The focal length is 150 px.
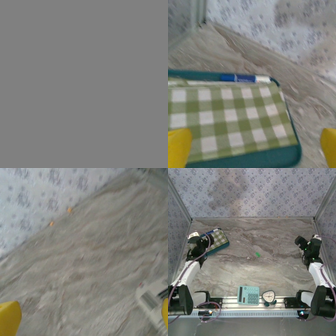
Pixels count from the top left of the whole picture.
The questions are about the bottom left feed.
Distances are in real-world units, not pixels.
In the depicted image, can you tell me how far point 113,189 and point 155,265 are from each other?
0.882 feet

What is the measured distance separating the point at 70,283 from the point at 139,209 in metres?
0.23

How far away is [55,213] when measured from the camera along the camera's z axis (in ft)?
1.63

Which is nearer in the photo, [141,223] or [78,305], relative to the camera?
[78,305]

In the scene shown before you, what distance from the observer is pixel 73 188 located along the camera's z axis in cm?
45.9

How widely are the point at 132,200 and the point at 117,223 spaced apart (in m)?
0.07

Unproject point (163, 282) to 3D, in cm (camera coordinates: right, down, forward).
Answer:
(11.2, 4.3, 20.1)

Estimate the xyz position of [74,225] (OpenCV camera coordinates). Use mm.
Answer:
(-26, -76, 422)

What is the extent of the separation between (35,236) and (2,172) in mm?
201

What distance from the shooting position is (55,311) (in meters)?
0.30

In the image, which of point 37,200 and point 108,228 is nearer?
point 108,228

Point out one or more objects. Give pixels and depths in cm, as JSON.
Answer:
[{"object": "striped white label", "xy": [148, 300], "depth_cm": 19.5}]

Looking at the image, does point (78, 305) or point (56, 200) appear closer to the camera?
point (78, 305)

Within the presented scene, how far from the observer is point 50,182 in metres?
0.43

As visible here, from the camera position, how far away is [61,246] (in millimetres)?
404

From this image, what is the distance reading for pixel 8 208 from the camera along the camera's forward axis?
444 millimetres

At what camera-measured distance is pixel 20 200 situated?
438 mm

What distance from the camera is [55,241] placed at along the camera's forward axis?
42.6cm
